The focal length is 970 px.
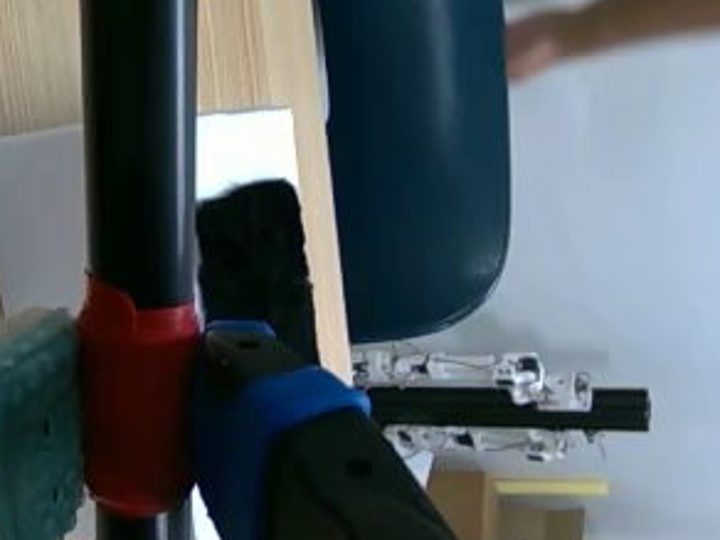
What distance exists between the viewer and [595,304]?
1.978 meters

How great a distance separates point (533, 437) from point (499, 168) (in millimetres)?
1307

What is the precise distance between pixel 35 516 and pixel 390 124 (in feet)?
1.993

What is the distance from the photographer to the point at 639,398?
5.982 feet

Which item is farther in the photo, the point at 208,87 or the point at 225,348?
the point at 208,87

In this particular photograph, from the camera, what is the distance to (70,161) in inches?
13.00

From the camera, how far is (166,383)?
11.4 centimetres

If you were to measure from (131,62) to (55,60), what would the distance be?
1.026 ft

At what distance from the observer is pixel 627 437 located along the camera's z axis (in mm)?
2213

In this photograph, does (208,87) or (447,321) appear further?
(447,321)

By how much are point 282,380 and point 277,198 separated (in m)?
0.294

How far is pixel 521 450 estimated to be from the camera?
230.5cm

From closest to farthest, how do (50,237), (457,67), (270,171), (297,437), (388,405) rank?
(297,437) → (50,237) → (270,171) → (457,67) → (388,405)

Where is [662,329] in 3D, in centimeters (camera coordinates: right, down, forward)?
(58.4, 11.8, 197.4)

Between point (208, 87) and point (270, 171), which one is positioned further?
point (208, 87)

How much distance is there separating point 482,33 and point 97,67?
25.11 inches

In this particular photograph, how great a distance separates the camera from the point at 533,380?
1836 millimetres

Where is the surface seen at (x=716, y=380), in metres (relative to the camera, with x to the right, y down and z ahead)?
(0.708, 0.225, 2.029)

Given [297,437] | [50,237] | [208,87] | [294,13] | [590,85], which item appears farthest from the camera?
[590,85]

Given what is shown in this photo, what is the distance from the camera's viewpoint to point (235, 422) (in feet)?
0.338

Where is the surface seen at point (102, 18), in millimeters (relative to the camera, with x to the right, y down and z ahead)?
(-27, -27, 101)

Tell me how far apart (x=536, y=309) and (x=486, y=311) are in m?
0.100

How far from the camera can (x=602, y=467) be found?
2309mm
